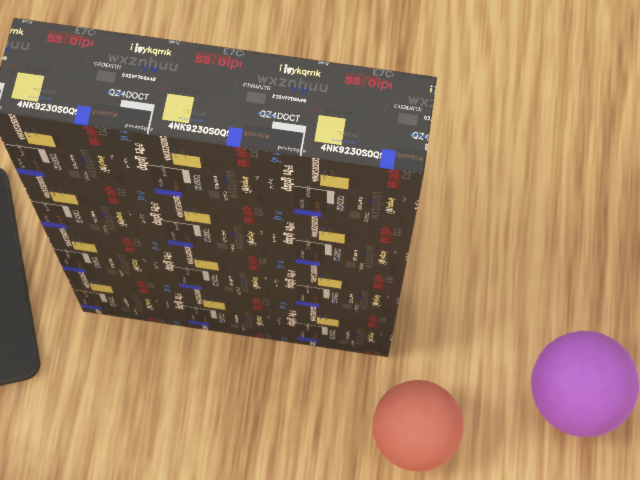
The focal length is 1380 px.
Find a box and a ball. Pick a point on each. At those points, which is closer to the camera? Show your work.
Box: pixel (219, 181), depth ≈ 67.7 cm
Ball: pixel (585, 384), depth ≈ 83.5 cm
Compare the depths: 67.7 < 83.5
Closer: box
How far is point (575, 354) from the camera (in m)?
0.843
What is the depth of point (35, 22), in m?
0.659
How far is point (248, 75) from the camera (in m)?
0.649
